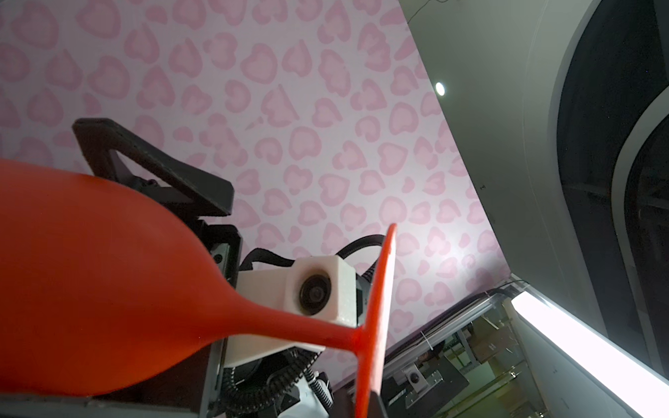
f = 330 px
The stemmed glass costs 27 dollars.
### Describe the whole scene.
A large orange-red stemmed glass lies sideways across the left and middle of the view, close to the camera. Behind it are black and white pieces of equipment with coiled black cables, in front of a pale pink surface with a pattern of pink hearts. On the right are a pale ceiling, dark curved shapes and a bright strip light.

### Okay, how far behind the point at column 43, row 281 does the surface at column 332, row 15 sit? Answer in a sentence.
Seen from the camera, the surface at column 332, row 15 lies further off than the point at column 43, row 281 by about 59.8 centimeters.

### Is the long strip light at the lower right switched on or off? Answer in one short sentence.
The strip light is switched on.

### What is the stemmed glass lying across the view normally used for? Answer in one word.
Drinking

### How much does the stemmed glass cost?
27 dollars

### Which is nearer to us in this shot, the surface at column 113, row 11 or the surface at column 652, row 13? Answer in a sentence.
Checking the surface at column 113, row 11 against the surface at column 652, row 13, the one with less depth is the surface at column 113, row 11.

